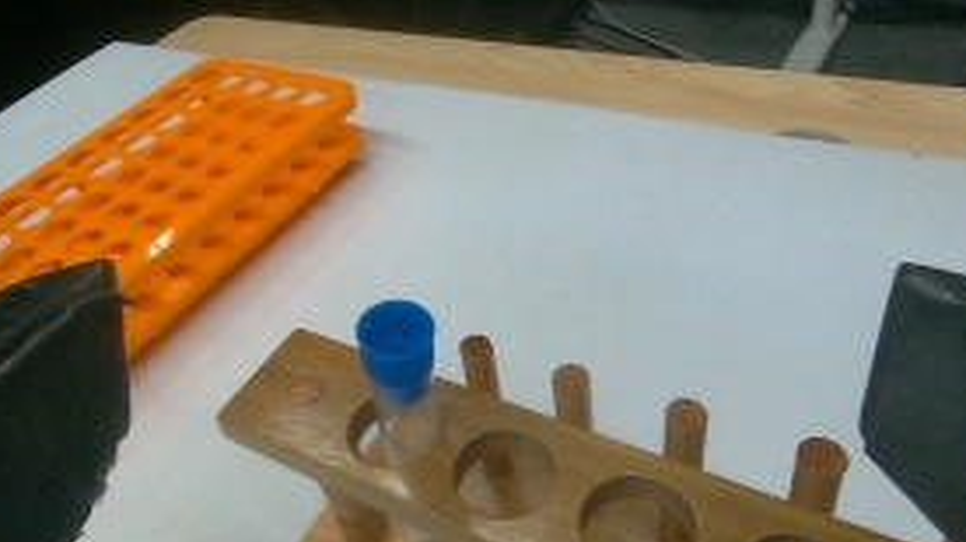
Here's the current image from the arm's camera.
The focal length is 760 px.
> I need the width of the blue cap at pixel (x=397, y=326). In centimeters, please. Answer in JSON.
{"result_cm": 1.4}
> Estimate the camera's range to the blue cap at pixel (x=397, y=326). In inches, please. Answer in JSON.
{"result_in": 6.2}
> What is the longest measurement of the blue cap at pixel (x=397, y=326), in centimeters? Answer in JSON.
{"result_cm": 2.1}
